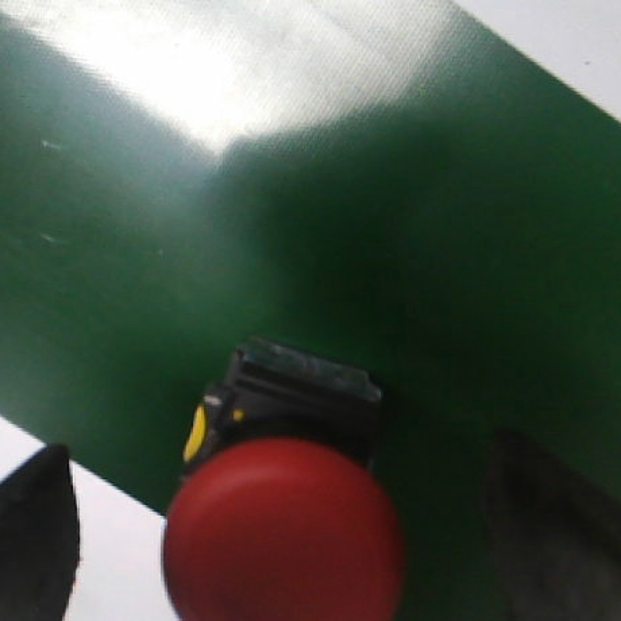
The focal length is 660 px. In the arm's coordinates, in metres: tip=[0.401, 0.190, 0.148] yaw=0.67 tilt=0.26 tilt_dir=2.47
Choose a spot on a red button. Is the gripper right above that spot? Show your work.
Red button: pixel (285, 546)
Spot straight below the gripper: (286, 489)
Offset right in the image ≈ 0.001 m
Offset up in the image ≈ 0.000 m
Image right, in the arm's axes = (cos(yaw), sin(yaw)) = (cos(0.67), sin(0.67)) = (0.784, 0.621)
Image up, in the arm's axes = (-sin(yaw), cos(yaw)) = (-0.621, 0.784)
Move = offset right × image right + offset up × image up = 0.001 × (0.784, 0.621) + 0.000 × (-0.621, 0.784) = (0.001, 0.001) m
Goal = tip + move = (0.401, 0.190) + (0.001, 0.001) = (0.402, 0.191) m
Distance to move = √(0.001² + 0.001²) = 0.001 m
Lined up (within 0.02 m)? 0.001 < 0.02, so yes
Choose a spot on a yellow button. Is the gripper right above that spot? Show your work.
Yellow button: pixel (199, 431)
Spot straight below the gripper: (286, 489)
Offset right in the image ≈ -0.017 m
Offset up in the image ≈ 0.008 m
Image right, in the arm's axes = (cos(yaw), sin(yaw)) = (cos(0.67), sin(0.67)) = (0.784, 0.621)
Image up, in the arm's axes = (-sin(yaw), cos(yaw)) = (-0.621, 0.784)
Move = offset right × image right + offset up × image up = -0.017 × (0.784, 0.621) + 0.008 × (-0.621, 0.784) = (-0.018, -0.004) m
Goal = tip + move = (0.401, 0.190) + (-0.018, -0.004) = (0.383, 0.186) m
Distance to move = √((-0.018)² + (-0.004)²) = 0.018 m
Lined up (within 0.02 m)? 0.018 < 0.02, so yes
